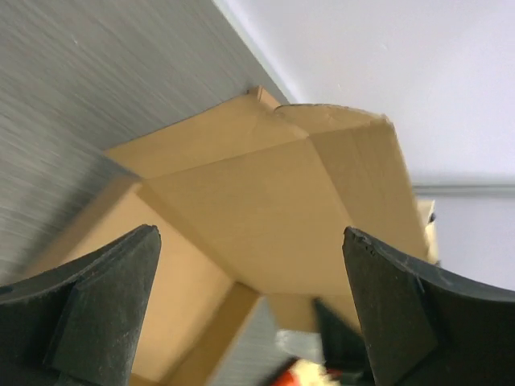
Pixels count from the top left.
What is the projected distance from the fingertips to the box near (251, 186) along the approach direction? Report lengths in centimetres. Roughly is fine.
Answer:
10 cm forward.
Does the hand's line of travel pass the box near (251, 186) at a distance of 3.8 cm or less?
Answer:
no
